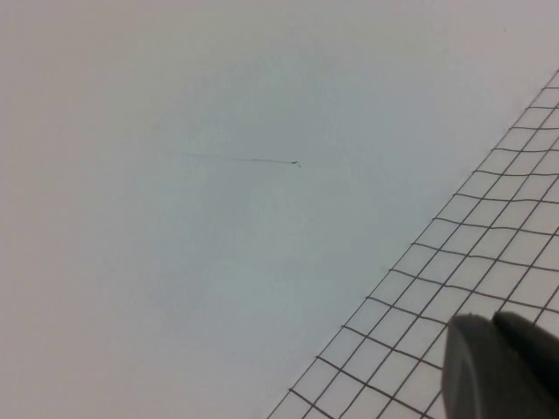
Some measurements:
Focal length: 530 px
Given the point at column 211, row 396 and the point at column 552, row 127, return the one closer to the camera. The point at column 211, row 396
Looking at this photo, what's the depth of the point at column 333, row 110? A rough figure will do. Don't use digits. Twenty-four inches
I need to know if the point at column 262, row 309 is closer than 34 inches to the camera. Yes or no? Yes
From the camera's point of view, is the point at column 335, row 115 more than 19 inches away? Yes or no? Yes
